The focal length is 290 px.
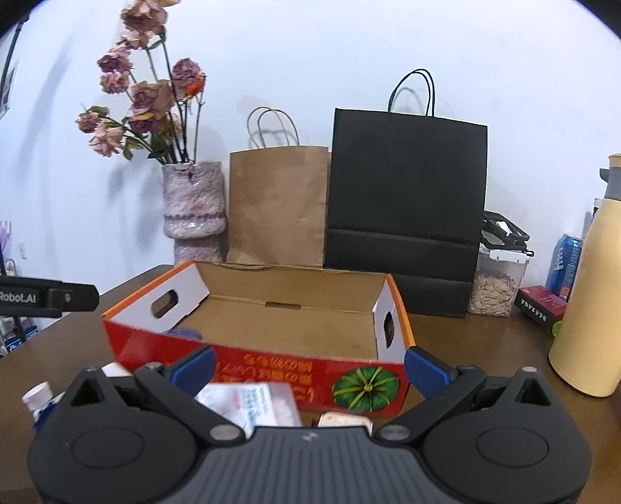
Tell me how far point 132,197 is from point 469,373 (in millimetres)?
841

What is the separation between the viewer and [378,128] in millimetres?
401

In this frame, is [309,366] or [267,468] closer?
[267,468]

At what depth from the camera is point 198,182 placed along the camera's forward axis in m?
0.490

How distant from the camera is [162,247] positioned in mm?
691

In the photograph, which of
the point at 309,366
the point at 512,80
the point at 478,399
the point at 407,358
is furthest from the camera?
the point at 512,80

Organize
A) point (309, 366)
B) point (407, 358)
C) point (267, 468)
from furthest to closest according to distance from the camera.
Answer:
point (309, 366)
point (407, 358)
point (267, 468)

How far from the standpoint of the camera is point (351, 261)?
1.544ft

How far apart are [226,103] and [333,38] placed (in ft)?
0.888

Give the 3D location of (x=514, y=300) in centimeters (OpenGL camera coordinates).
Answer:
(37.5, -3.7, -43.7)

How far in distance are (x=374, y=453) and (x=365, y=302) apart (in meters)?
0.412

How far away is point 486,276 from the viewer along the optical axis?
0.433 metres

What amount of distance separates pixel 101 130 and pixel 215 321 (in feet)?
1.385

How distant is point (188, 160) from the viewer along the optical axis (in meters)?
0.473

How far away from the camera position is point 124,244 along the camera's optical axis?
0.724 metres

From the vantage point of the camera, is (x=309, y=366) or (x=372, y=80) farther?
(x=372, y=80)

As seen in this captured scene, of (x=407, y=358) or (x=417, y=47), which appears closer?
(x=407, y=358)

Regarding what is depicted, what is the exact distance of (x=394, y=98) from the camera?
460mm

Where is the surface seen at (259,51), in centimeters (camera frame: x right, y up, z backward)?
(-11.3, 49.5, -47.2)

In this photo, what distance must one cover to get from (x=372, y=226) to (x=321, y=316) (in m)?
0.162

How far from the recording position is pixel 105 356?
30.5 cm

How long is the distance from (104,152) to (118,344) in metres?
0.374

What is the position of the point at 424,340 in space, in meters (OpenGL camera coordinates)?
(0.163, -0.086, -0.389)
